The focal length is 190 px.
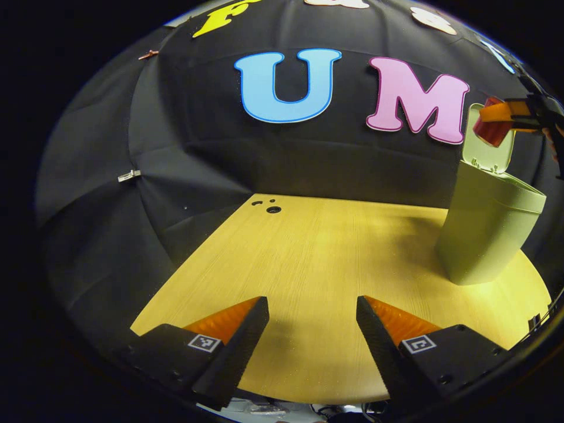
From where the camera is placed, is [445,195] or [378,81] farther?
[445,195]

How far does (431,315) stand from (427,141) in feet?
1.862

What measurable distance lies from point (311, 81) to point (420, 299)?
0.712 m

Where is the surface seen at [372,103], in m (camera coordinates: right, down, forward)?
(0.258, -0.377, 0.432)

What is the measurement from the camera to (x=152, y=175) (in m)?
0.636

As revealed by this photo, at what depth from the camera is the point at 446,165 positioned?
0.436 meters

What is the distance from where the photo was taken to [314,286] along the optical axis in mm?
351

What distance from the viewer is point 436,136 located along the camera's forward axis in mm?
401

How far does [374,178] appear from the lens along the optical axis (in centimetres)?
59.3

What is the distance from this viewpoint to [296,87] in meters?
0.465

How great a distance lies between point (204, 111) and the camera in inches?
22.76

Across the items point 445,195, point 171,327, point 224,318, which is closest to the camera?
point 171,327

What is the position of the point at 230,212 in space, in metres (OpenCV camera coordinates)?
(-0.237, 0.007, 0.839)

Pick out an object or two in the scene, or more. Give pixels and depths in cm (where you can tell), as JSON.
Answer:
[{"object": "pop can", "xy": [492, 128]}, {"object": "table", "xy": [309, 258], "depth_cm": 43.2}, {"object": "green garbage bin", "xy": [485, 235]}]

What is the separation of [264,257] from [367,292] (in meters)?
0.257

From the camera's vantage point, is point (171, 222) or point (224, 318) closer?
point (224, 318)

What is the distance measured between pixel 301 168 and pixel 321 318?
54.4cm

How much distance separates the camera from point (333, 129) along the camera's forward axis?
20.74 inches
